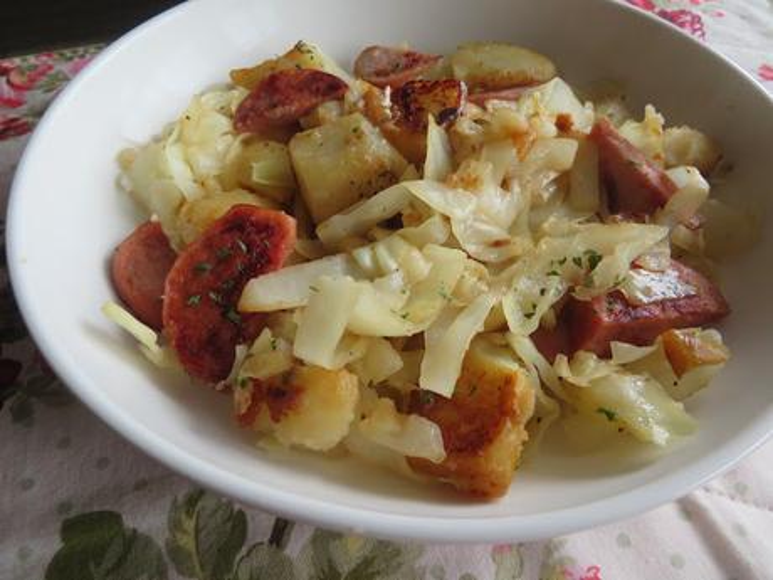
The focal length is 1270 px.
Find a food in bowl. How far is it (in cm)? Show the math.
Pixel: (427, 259)
Edge pixels: (140, 229), (725, 300)
Size in the image = √((725 - 140)² + (300 - 229)²) = 589 px
Real size ≈ 15.1 cm
Distance = focal length × real size / size in the image = 1270 × 15.1 / 589 = 32.6 cm
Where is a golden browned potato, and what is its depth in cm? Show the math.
Pixel: (479, 422)
Edge pixels: (464, 491), (496, 347)
Size in the image = √((496 - 464)² + (491 - 347)²) = 148 px
Real size ≈ 3.4 cm
Distance = focal length × real size / size in the image = 1270 × 3.4 / 148 = 29.2 cm
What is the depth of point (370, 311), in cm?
30.3
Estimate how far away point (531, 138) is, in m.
0.343
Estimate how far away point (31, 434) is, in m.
0.321
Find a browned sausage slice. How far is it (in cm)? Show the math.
Pixel: (220, 286)
Edge pixels: (184, 367), (261, 209)
Size in the image = √((261 - 184)² + (367 - 209)²) = 176 px
Real size ≈ 4.4 cm
Distance = focal length × real size / size in the image = 1270 × 4.4 / 176 = 31.8 cm
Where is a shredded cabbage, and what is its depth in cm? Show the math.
Pixel: (452, 347)
Edge pixels: (427, 389), (486, 295)
Size in the image = √((486 - 427)² + (389 - 295)²) = 111 px
Real size ≈ 2.6 cm
Distance = focal length × real size / size in the image = 1270 × 2.6 / 111 = 29.7 cm
